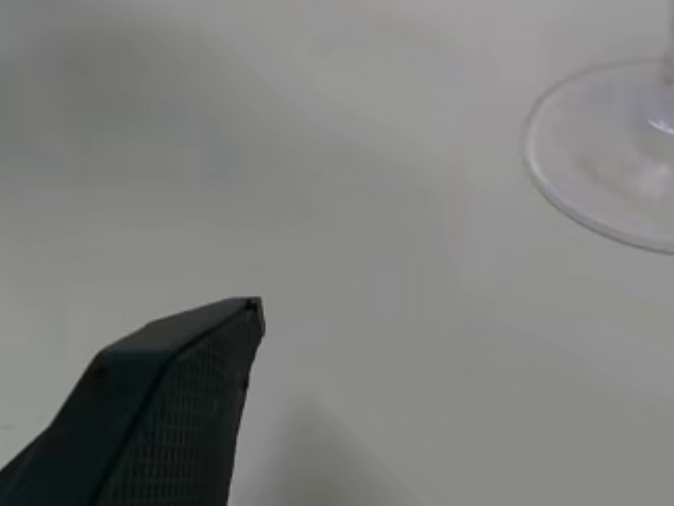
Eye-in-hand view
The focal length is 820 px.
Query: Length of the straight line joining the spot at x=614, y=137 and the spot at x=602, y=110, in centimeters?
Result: 1.0 cm.
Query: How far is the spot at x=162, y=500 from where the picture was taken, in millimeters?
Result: 74 mm.
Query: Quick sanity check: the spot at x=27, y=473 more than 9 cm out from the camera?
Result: Nope.
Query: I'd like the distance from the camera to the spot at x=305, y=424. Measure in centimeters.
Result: 11.7 cm.
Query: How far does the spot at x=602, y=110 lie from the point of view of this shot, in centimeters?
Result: 16.9 cm.
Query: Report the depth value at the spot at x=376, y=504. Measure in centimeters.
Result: 10.8 cm.
